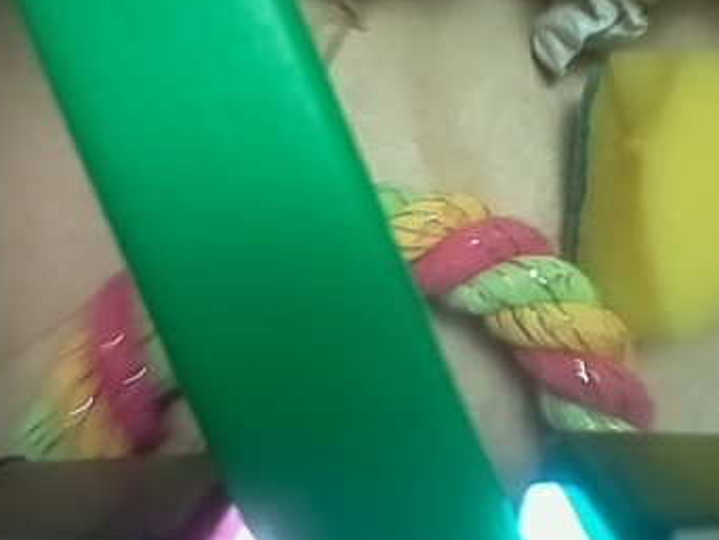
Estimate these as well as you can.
Q1. Identify whichever of the point at column 11, row 263 and the point at column 707, row 299 lies farther from the camera.
A1. The point at column 11, row 263

Q2. Quick check: how far is the point at column 579, row 341 from the point at column 45, row 202? Answer in cm.
A2. Approximately 9.7 cm

Q3. How much distance separates the camera from the point at column 131, row 406? Answer in cm.
A3. Approximately 10.2 cm

